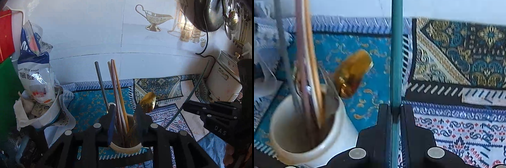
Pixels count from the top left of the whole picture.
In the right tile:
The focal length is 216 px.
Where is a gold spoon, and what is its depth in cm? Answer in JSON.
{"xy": [354, 74], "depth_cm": 18.5}
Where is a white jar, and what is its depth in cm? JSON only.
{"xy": [308, 137], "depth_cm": 24.1}
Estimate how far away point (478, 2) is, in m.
0.283
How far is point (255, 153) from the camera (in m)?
0.279
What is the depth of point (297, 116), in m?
0.235
